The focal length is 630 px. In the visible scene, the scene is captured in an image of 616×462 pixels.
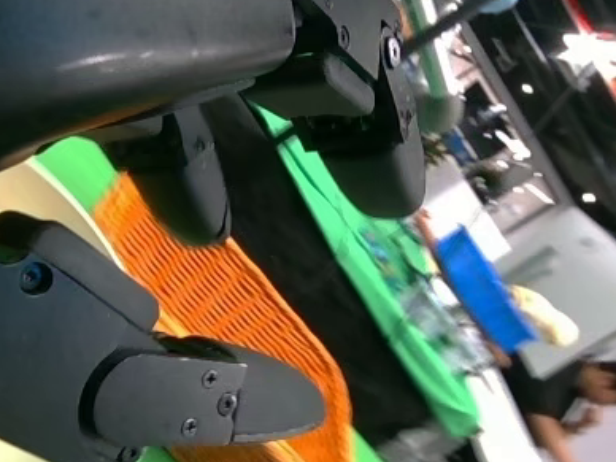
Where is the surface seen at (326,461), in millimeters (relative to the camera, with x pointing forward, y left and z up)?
(529, -16, -195)

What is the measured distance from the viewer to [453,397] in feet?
3.842

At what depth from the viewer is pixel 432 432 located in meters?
1.197

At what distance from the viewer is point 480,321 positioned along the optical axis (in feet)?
4.034

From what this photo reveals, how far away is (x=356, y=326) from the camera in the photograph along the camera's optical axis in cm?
114.3

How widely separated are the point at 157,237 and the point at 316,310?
1.952 feet

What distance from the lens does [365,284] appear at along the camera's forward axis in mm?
1108

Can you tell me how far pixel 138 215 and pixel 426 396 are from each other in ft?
2.637

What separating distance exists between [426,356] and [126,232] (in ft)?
2.414

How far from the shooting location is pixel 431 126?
1614 millimetres

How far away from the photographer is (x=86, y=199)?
0.573 m

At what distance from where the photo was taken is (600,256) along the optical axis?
61.37 inches

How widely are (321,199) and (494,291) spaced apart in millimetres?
395

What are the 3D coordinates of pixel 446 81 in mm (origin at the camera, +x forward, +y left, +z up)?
(1533, -341, 366)

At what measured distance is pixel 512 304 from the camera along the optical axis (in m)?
1.218

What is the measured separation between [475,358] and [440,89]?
26.32 inches

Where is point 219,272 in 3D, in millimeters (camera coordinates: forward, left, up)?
(592, 83, -39)
